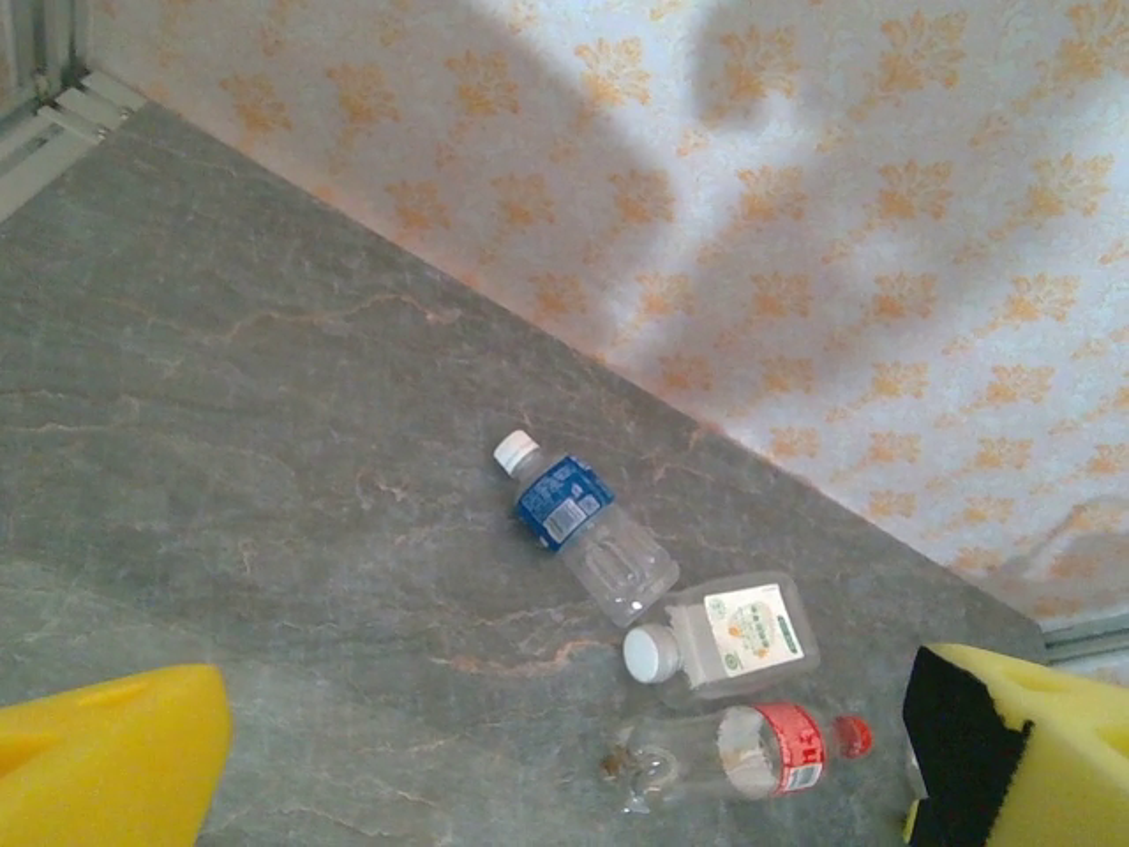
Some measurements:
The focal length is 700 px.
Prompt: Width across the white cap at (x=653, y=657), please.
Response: 0.041 m

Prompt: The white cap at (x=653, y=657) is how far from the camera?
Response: 0.488 m

